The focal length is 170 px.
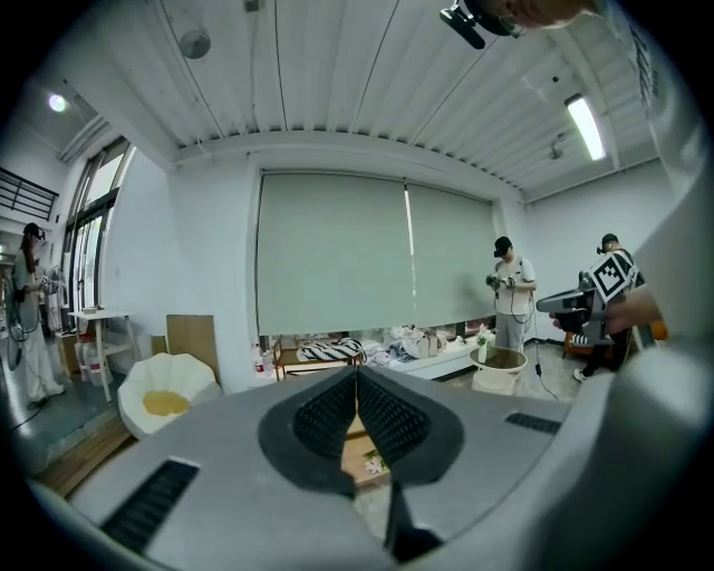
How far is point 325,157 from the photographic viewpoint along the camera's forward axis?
5.148 feet

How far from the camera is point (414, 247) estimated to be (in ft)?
6.387

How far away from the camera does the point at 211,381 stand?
110.4 centimetres

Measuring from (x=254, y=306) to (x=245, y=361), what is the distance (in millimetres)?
550

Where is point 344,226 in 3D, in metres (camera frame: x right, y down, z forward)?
(-0.136, -0.632, 1.767)

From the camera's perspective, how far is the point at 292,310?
5.393ft

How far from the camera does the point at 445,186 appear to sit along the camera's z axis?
2.082 metres

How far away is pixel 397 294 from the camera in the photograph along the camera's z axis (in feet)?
6.198

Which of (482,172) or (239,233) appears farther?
(482,172)

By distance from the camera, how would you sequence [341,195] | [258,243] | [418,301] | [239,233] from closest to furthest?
[239,233] → [258,243] → [341,195] → [418,301]

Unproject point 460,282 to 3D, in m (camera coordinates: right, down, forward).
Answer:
(1.414, -0.034, 2.099)

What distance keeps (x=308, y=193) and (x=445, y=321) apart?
2.287 meters

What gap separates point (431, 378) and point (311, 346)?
1467 millimetres

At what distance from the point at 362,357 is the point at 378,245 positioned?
1.179 m

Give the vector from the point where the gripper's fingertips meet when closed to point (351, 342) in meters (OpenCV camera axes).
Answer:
(-0.046, 0.416, 1.214)

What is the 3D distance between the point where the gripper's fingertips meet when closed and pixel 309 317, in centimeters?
166.5

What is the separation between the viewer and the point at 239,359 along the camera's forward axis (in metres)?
1.328

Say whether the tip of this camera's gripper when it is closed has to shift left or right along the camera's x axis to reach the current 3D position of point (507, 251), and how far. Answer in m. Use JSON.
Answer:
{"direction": "right", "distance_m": 1.540}

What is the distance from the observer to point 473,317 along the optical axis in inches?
84.89

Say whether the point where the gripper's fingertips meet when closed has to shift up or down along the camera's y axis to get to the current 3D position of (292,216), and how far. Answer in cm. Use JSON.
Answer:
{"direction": "up", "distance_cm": 78.0}

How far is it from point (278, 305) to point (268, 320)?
19.5 centimetres

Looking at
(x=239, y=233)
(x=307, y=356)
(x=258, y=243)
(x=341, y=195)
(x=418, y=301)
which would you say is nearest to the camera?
(x=307, y=356)

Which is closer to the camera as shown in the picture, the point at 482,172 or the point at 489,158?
the point at 489,158

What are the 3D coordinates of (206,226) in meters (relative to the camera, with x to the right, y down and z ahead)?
(-1.462, -0.571, 1.281)

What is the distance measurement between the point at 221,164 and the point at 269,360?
84.50 inches

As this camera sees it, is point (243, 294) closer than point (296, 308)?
Yes

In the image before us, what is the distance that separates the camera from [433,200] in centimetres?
203.8
